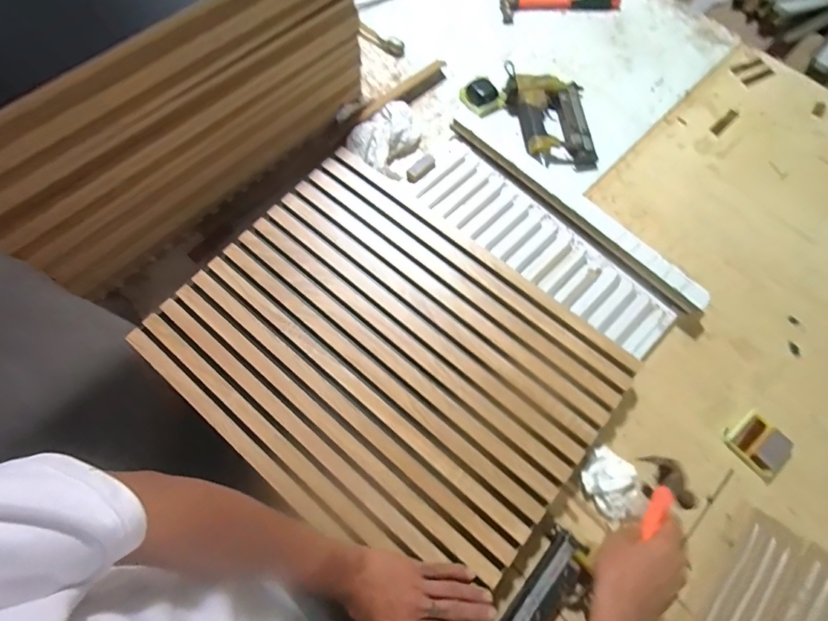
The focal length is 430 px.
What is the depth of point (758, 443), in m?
0.593
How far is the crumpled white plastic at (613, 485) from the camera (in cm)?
57.4
